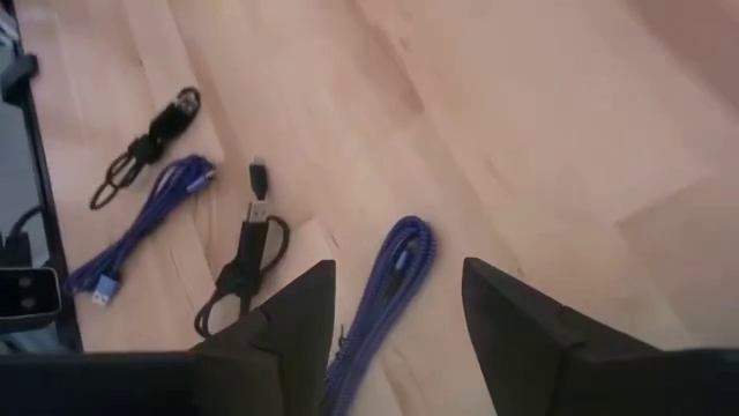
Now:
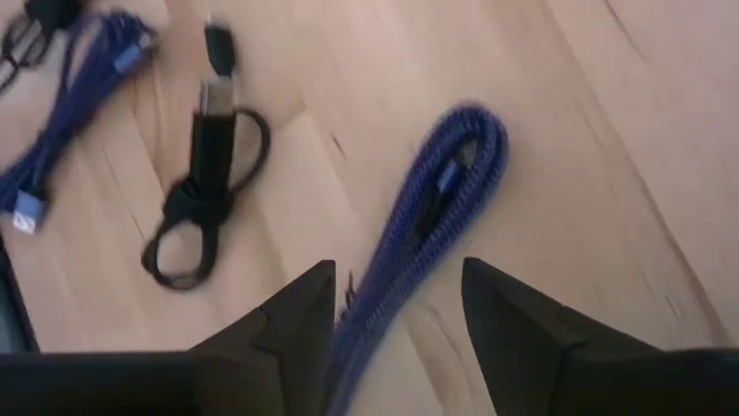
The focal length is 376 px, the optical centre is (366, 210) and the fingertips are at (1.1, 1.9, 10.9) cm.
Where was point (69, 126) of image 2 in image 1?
[147, 228]
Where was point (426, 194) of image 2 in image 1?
[389, 271]
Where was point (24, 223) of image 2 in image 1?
[100, 299]
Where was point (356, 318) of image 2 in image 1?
[346, 356]
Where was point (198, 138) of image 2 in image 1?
[243, 237]
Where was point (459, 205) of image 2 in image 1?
[410, 276]
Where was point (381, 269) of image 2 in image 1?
[362, 321]
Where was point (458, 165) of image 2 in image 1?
[408, 253]
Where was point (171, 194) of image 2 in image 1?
[222, 273]
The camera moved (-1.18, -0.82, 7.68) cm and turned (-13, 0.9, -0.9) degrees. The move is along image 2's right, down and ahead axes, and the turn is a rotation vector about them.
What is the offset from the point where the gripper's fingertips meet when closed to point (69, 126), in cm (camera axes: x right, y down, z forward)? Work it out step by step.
In image 1: (147, 228)
Lens distortion: small
With the camera's turn undone = (147, 228) rotated by (13, -0.9, 0.9) degrees = (136, 138)
Shift in x = 136 - 69 = 67 px
Pixels from centre = 136 - 366 = -230 px
Depth = (focal length × move right - pixels from centre × move ahead) / shift = (376 × (-1.18) - (-230) × 7.68) / 67 = (-443.68 - (-1766.4)) / 67 = 1322.72 / 67 = 19.7 cm
Right of the camera ≈ -15.7 cm
Down from the camera ≈ -4.5 cm
Offset = (right, down, depth) - fingertips = (-15.7, -4.5, 19.7) - (1.1, 1.9, 10.9) = (-16.8, -6.4, 8.8) cm
Between the fingers? no
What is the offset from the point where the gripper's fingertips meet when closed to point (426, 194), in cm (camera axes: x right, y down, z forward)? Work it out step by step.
In image 1: (389, 271)
Lens distortion: small
With the camera's turn undone = (389, 271) rotated by (13, -0.9, 0.9) degrees = (383, 185)
Shift in x = 383 - 426 = -43 px
Pixels from centre = 383 - 366 = 17 px
Depth = (focal length × move right - pixels from centre × move ahead) / shift = (376 × (-1.18) - 17 × 7.68) / (-43) = (-443.68 - 130.56) / (-43) = -574.24 / (-43) = 13.4 cm
Right of the camera = (x - centre x) × depth / focal length = (426 - 366) × 13.4 / 376 = 2.1 cm
Down from the camera = (y - centre y) × depth / focal length = (194 - 210) × 13.4 / 376 = -0.6 cm
Offset = (right, down, depth) - fingertips = (2.1, -0.6, 13.4) - (1.1, 1.9, 10.9) = (1.0, -2.5, 2.5) cm
Between the fingers? no
